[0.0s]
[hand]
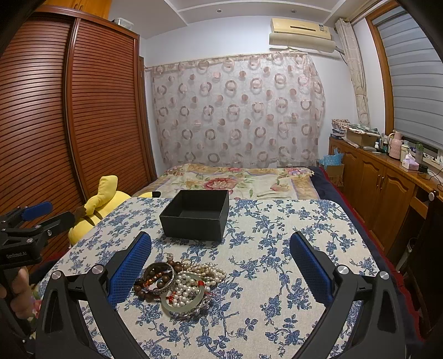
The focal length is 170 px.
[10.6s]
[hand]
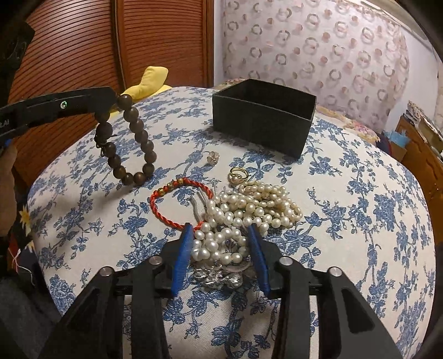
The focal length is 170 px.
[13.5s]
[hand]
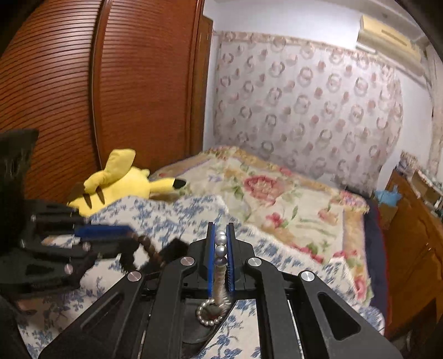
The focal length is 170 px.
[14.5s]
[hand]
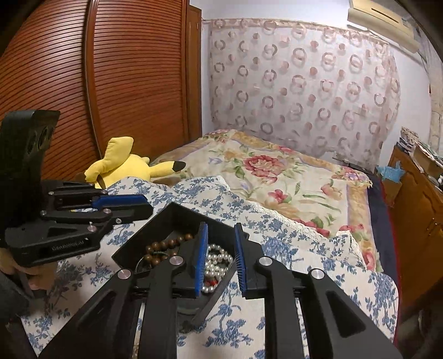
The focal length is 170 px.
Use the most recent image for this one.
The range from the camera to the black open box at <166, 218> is 0.25 m.
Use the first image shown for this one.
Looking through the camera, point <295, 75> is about 1.67 m away.
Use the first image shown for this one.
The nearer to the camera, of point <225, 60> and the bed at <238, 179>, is the bed at <238, 179>.
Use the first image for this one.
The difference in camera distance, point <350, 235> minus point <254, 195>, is -0.82 m.
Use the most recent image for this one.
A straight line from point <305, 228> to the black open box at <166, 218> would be 0.54 m long.
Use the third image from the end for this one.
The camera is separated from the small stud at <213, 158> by 0.19 m.
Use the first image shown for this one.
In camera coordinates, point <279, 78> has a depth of 1.73 m.
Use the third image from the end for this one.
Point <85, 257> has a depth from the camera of 0.11 m.
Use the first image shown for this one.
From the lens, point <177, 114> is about 2.14 m away.
